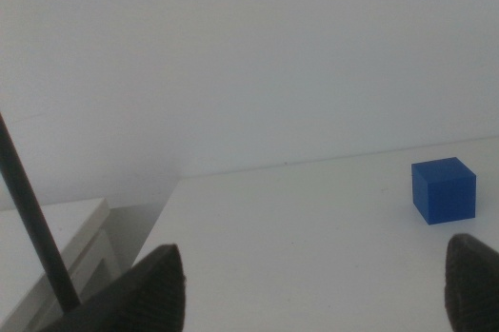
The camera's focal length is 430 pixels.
The remaining forward travel before the fingers are even with the thin dark rod is 23.7 cm.
In this image, the thin dark rod sits on the gripper's left.
Relative to the jaws, the side-to-side position of the blue cube is 13.3 cm to the right.
In the gripper's forward direction, the gap from the tips to the blue cube measures 29.0 cm.
